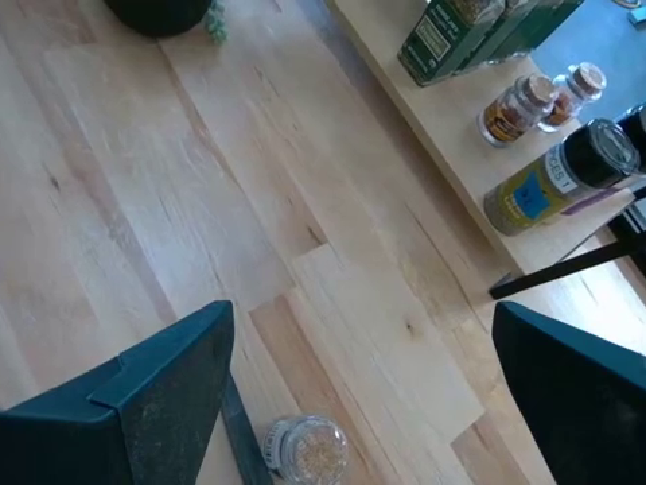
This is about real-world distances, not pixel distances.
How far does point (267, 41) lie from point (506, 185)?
0.254 meters

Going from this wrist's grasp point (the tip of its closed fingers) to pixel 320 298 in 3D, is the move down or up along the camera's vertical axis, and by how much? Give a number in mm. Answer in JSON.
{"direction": "down", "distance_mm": 24}

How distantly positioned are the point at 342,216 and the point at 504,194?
0.427 feet

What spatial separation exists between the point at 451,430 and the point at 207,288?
211 millimetres

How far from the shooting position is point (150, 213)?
1.026 feet

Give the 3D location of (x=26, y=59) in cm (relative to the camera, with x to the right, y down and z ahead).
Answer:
(-22.2, -13.7, 32.4)

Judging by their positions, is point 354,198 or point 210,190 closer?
point 210,190

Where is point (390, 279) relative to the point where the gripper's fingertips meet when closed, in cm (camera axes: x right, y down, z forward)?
(4.5, 1.2, 25.1)

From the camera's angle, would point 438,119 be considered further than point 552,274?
Yes

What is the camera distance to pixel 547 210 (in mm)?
321

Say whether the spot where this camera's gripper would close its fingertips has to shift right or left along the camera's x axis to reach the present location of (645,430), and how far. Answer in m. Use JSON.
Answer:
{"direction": "right", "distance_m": 0.036}

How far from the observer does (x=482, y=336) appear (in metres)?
0.370

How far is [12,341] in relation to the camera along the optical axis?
25.6 cm

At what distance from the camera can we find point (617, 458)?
0.067 metres

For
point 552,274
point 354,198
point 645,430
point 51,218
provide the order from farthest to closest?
point 354,198
point 552,274
point 51,218
point 645,430

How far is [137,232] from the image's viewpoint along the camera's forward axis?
305 millimetres

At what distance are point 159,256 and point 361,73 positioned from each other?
27.1 cm

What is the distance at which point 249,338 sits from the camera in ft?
0.997

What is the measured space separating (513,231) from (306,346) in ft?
0.628

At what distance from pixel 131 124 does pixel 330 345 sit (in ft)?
0.742

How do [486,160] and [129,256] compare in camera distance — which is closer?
[129,256]

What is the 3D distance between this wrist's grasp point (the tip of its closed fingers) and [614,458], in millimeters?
56

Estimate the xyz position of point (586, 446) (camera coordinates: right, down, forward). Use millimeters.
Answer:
(45, 35, 74)

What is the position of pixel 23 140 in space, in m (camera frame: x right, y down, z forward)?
(-0.209, -0.071, 0.301)

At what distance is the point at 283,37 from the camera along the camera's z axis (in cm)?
41.9

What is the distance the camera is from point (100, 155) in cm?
31.6

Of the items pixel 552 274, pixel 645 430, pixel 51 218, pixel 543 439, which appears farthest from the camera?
pixel 552 274
